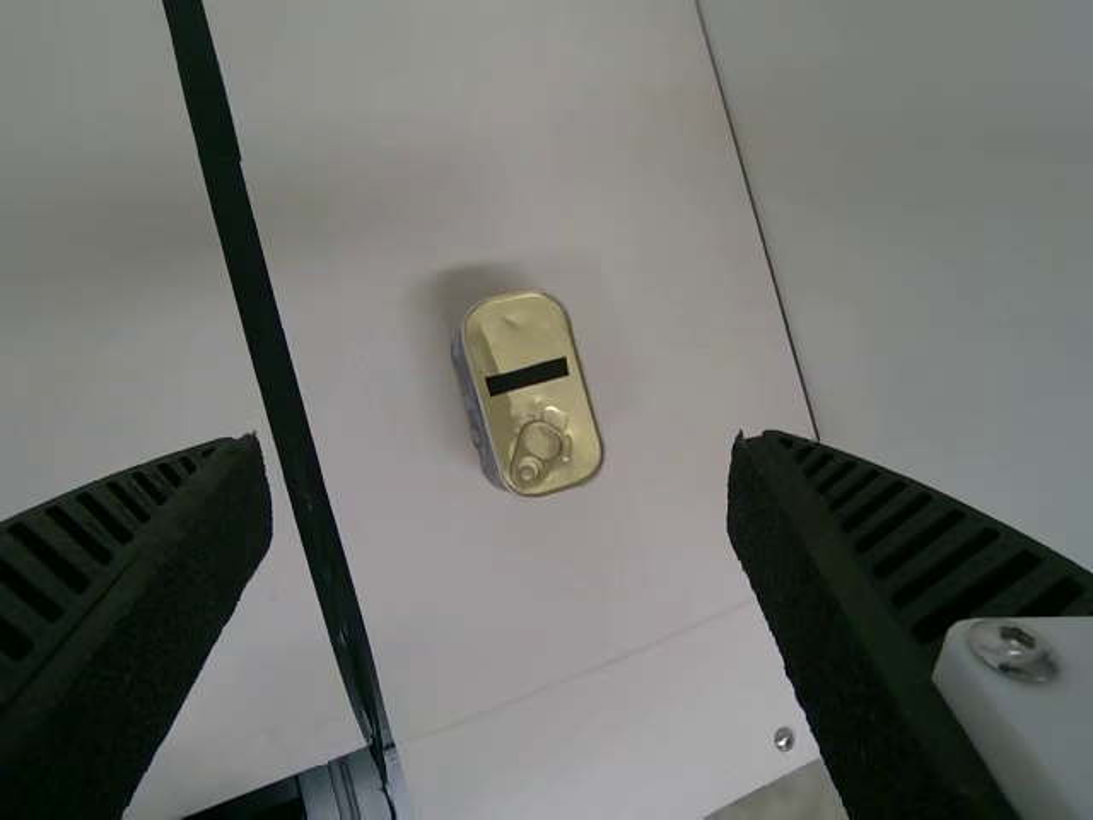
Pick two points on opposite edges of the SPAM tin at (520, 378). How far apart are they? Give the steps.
Real span ≈ 9.9 cm
Opposite edges: (498, 297), (552, 492)
Span in the image = √((552 - 498)² + (492 - 297)²) = 202 px
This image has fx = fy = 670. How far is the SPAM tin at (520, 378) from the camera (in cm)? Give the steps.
Distance = focal length × real span / span in the image = 670 × 9.9 / 202 = 32.8 cm
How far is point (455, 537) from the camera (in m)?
0.358
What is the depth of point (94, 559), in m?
0.082
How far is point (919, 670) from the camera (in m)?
0.064
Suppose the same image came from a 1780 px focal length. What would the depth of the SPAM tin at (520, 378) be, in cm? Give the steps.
Distance = focal length × real span / span in the image = 1780 × 9.9 / 202 = 87.2 cm
